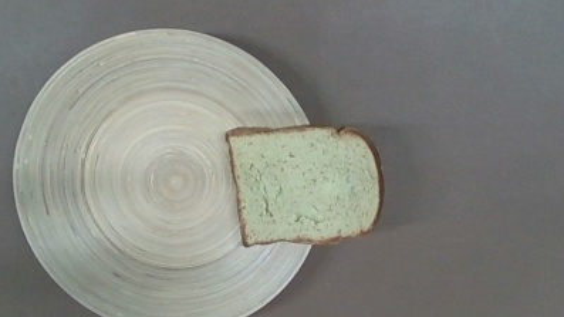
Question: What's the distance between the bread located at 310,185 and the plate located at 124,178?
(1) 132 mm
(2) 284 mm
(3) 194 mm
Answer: 3

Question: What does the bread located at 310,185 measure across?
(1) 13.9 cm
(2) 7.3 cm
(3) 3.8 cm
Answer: 1

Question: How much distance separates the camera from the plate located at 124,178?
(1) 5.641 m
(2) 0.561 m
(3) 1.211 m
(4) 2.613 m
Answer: 2

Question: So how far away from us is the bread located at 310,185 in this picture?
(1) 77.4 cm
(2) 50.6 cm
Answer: 2

